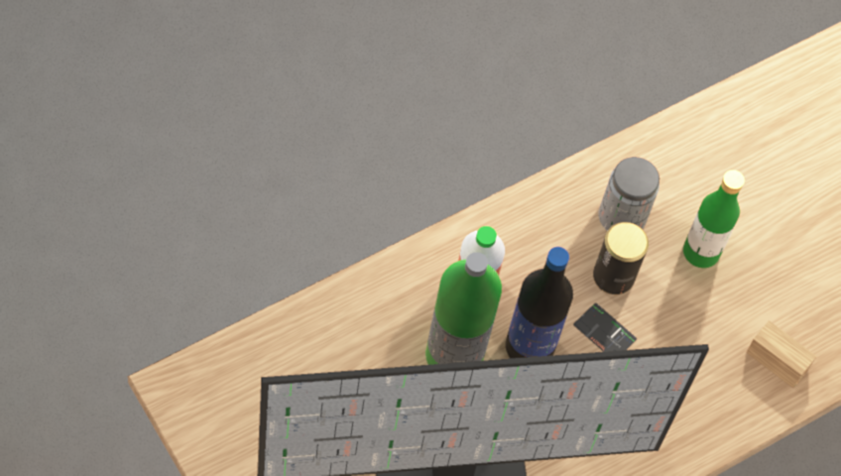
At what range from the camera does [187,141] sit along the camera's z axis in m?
4.187

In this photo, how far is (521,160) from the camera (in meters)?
4.232

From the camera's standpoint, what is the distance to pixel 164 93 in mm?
4233

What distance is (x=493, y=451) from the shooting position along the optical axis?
290.2 cm

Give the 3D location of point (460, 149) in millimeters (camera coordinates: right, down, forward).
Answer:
(81, -180, 4232)

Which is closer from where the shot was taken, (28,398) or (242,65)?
(28,398)

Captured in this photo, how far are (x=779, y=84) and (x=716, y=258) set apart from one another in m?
0.361

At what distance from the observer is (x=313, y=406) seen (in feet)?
8.789

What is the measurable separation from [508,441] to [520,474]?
18.5 cm

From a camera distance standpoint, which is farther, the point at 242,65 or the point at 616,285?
the point at 242,65

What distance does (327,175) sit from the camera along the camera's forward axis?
417.8 cm

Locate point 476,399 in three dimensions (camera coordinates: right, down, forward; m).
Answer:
(0.073, 0.210, 2.722)

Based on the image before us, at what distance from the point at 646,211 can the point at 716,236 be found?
0.116 m

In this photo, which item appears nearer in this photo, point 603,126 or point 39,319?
point 39,319

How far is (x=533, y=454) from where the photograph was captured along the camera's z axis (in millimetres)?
2931

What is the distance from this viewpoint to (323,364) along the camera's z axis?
10.207 ft

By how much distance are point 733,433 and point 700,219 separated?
1.061 ft

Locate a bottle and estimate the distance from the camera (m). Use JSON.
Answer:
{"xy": [540, 308], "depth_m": 2.965}
